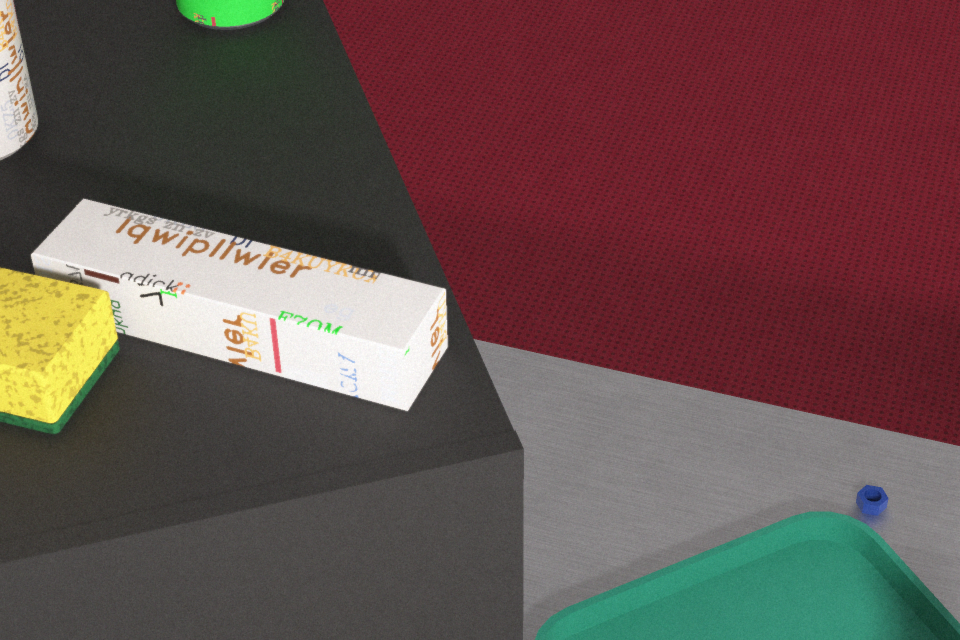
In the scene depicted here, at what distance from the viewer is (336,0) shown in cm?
339.3

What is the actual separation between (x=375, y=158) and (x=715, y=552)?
1.362ft

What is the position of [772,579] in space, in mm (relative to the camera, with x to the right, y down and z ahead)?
(202, 179, 1246)

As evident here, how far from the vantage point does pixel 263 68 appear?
105.3 cm

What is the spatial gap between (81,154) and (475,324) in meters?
1.710

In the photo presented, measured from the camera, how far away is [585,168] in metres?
2.977

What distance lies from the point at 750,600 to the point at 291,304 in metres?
0.523

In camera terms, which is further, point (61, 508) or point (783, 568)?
point (783, 568)

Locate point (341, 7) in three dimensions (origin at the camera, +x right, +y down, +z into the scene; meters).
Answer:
(-0.259, -0.585, 3.374)

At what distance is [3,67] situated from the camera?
0.952 meters

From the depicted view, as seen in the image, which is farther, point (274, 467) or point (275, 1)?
point (275, 1)

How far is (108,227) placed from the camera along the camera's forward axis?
87.8 centimetres

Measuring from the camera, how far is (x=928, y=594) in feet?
3.951

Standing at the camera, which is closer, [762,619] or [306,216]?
[306,216]

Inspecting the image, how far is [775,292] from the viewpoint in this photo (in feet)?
8.958

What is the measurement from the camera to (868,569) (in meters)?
1.252

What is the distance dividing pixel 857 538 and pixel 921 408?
1.326m

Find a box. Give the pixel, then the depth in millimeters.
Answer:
(253, 302), 834 millimeters
